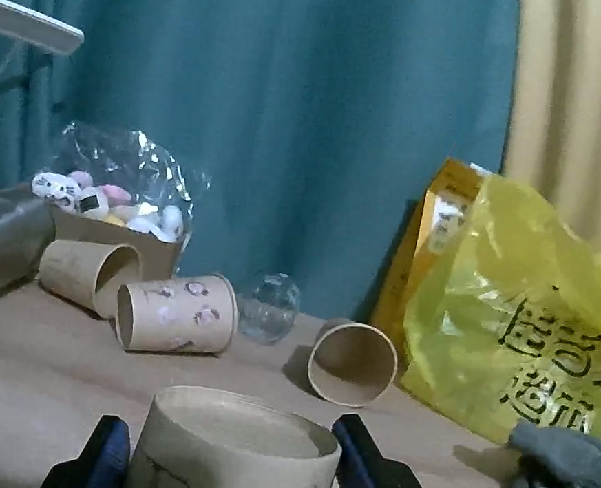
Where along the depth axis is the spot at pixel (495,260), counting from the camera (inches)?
roughly 16 inches
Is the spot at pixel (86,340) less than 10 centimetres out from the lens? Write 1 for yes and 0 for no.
0
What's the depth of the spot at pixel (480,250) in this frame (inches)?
roughly 16 inches
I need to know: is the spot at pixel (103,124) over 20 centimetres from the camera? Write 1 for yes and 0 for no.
1
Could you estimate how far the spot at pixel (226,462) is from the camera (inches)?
roughly 3 inches
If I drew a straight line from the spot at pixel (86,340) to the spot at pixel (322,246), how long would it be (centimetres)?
roughly 36 centimetres
